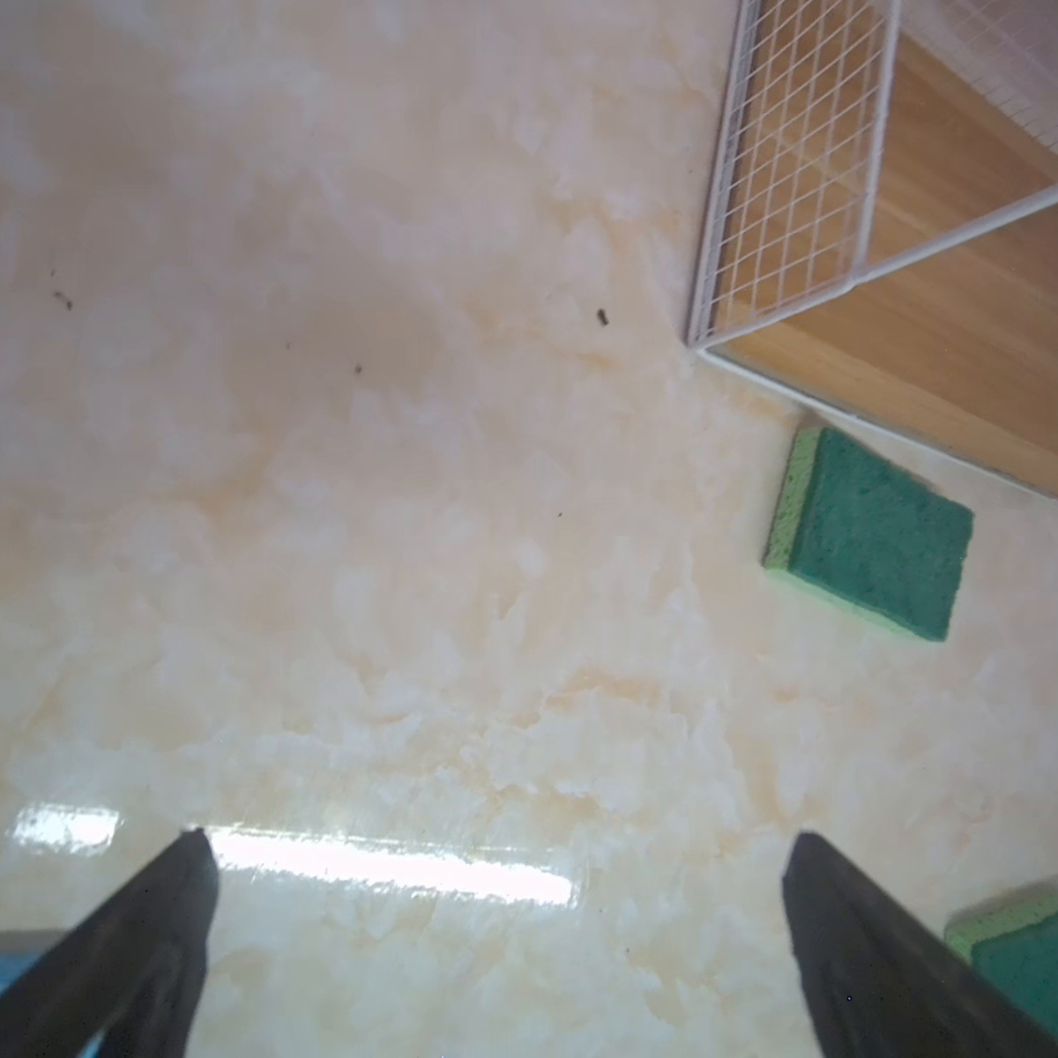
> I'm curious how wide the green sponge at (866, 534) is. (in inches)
2.9
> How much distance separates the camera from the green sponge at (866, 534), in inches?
11.4
